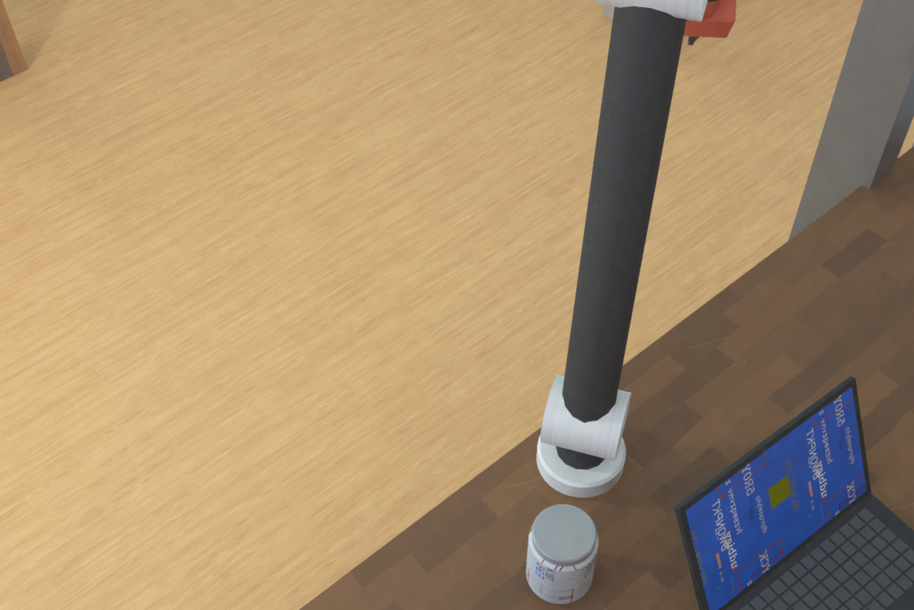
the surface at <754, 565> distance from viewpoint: 1.46 m
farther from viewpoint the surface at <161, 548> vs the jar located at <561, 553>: the surface at <161, 548>
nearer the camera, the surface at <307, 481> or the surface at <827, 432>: the surface at <827, 432>
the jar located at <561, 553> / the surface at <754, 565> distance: 0.26 m
